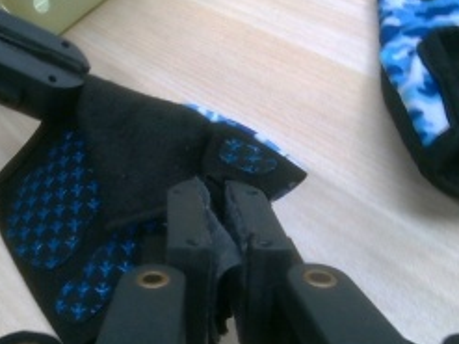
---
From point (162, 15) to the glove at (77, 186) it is 12.6 centimeters.
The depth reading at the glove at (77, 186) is 12.5 centimeters.
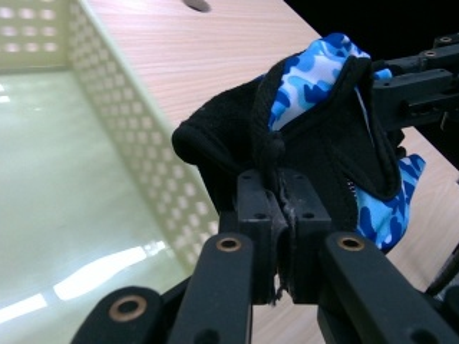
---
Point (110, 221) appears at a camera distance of 24.1 centimeters.
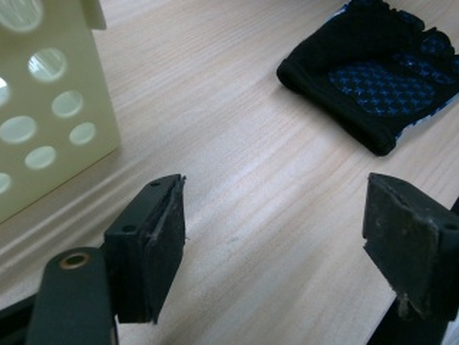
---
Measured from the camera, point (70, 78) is 9.1 centimeters away.
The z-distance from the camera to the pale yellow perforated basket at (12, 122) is 8.7 centimeters.
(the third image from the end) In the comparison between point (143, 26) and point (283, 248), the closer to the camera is point (283, 248).
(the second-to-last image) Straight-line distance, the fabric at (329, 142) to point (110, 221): 19.0 centimeters.
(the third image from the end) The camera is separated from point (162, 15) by 21.5 centimeters.
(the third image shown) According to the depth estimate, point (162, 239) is 7.3 centimeters from the camera.
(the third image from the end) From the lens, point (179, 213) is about 8.2 centimeters away.
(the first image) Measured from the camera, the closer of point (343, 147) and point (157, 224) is point (157, 224).
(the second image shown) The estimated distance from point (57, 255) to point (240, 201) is 18.5 centimeters.
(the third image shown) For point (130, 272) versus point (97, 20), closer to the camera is point (130, 272).
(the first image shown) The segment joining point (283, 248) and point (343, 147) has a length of 9.5 centimeters.
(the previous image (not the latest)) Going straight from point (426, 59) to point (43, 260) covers 25.7 centimeters.
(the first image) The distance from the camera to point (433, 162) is 12.8 centimeters.
